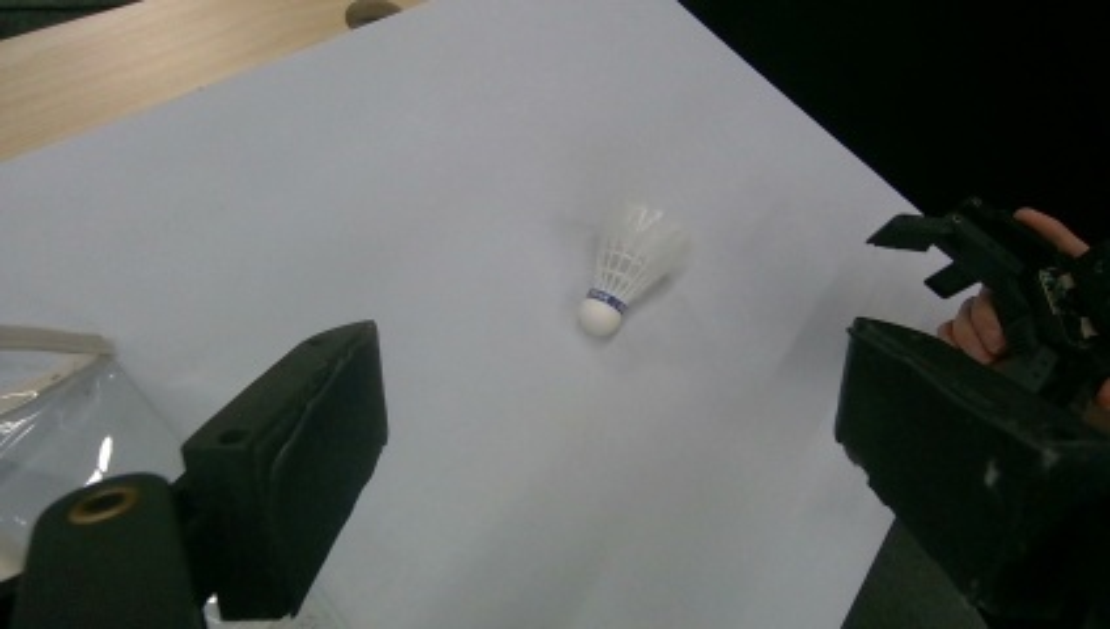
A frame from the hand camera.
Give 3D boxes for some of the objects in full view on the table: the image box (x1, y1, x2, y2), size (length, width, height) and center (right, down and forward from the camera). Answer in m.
white shuttlecock: [579, 204, 691, 335]; [0.075, 0.046, 0.053]; [0.039, -0.026, 0.350] m

